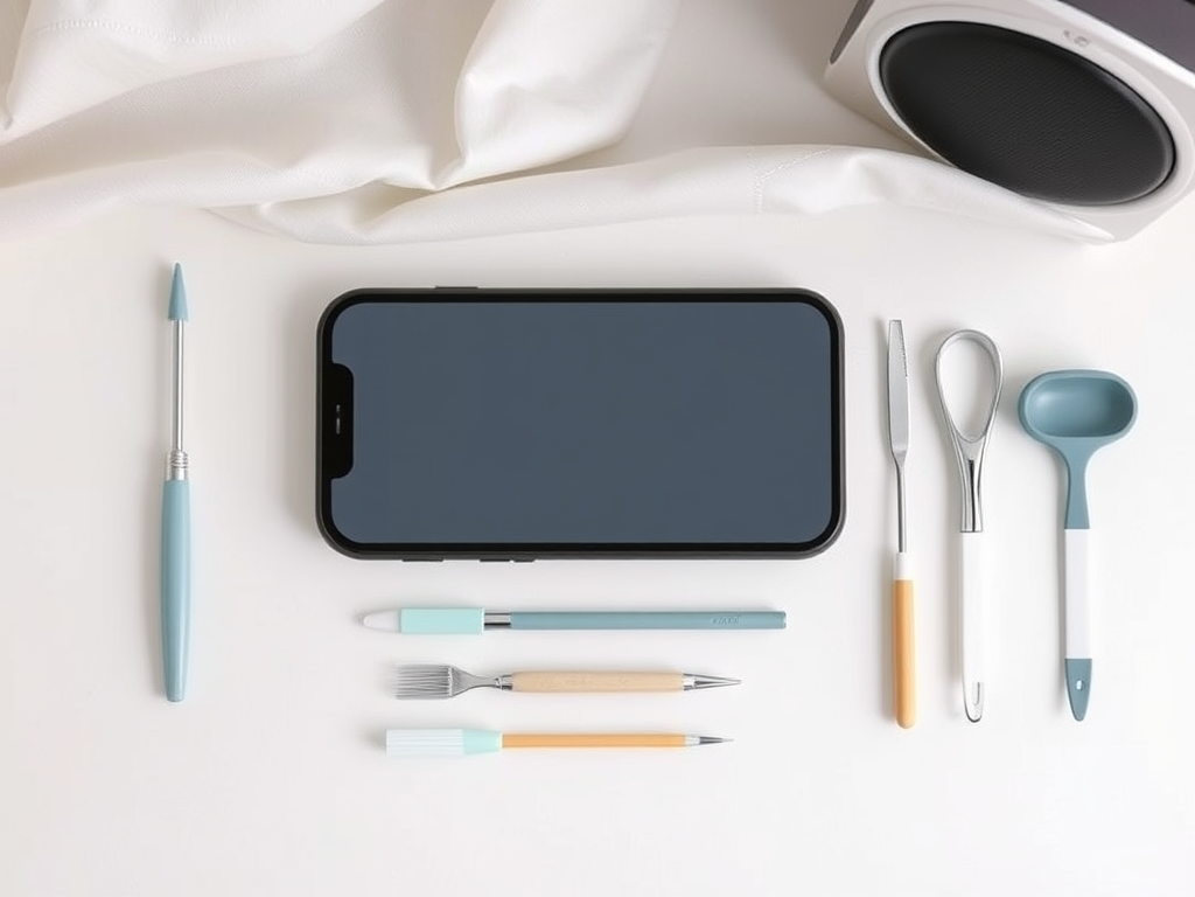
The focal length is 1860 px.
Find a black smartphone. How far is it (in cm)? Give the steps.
Location: (579, 424)
Endpoints: (316, 424), (840, 424)
Apparent size = 840 − 316 = 524 px
True size ≈ 14.8 cm
Distance = focal length × true size / apparent size = 1860 × 14.8 / 524 = 52.5 cm
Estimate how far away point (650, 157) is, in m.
0.538
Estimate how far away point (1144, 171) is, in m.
0.479
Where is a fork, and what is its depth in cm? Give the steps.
Location: (543, 681)
Endpoints: (397, 681), (736, 681)
Apparent size = 736 − 397 = 339 px
True size ≈ 9.7 cm
Distance = focal length × true size / apparent size = 1860 × 9.7 / 339 = 53.2 cm
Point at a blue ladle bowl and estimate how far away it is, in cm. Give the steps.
Location: (1075, 443)
Endpoints: (1077, 370), (1077, 717)
Apparent size = 717 − 370 = 347 px
True size ≈ 9.9 cm
Distance = focal length × true size / apparent size = 1860 × 9.9 / 347 = 53.1 cm
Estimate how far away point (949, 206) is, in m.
0.524
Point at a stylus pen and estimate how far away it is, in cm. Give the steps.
Location: (176, 527)
Endpoints: (176, 264), (176, 699)
Apparent size = 699 − 264 = 435 px
True size ≈ 12.3 cm
Distance = focal length × true size / apparent size = 1860 × 12.3 / 435 = 52.6 cm
